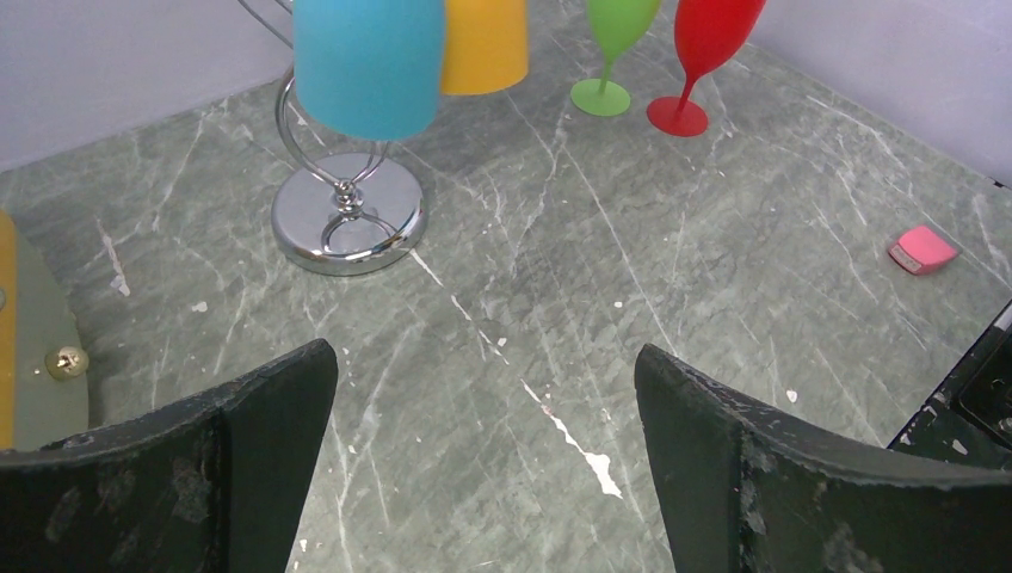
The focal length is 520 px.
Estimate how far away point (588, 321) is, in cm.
45.1
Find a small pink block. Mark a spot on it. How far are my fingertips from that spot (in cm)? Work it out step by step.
Where the fingertips would meet: pixel (483, 350), depth ≈ 14.9 cm
Small pink block: pixel (921, 251), depth ≈ 49.8 cm
Forward = object depth - fingertip depth = 49.8 - 14.9 = 34.9 cm
Right of the fingertips ≈ 41.4 cm
Down from the fingertips ≈ -5.5 cm
Distance = √(forward² + right² + down²) = √(34.9² + 41.4² + (-5.5)²) = 54.4 cm
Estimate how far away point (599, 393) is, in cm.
41.4
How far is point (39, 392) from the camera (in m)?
0.313
